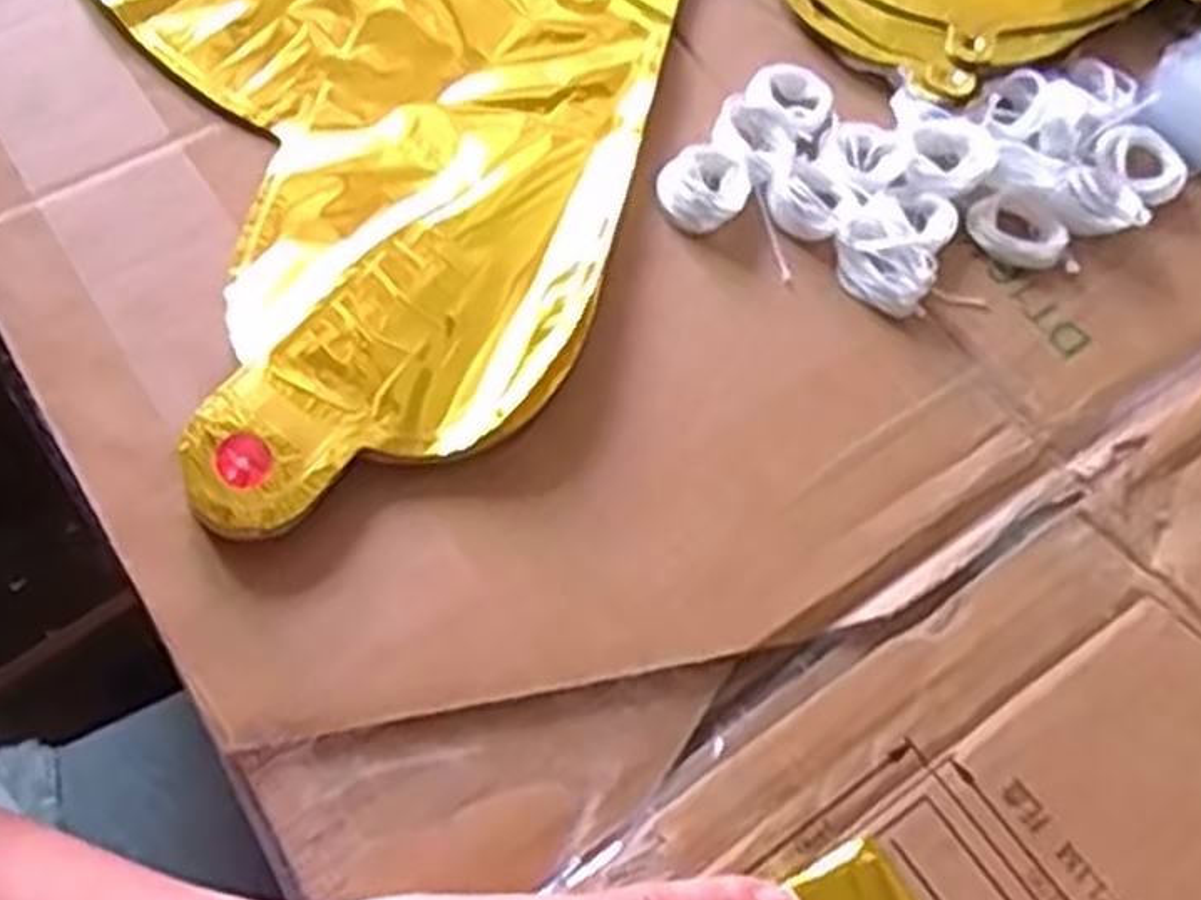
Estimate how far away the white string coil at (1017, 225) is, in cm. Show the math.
Edges: (965, 230), (1067, 230)
True size ≈ 3.3 cm
Apparent size = 1067 - 965 = 102 px
Focal length ≈ 1260 px
Depth = focal length * true size / apparent size = 1260 * 3.3 / 102 = 40.8 cm
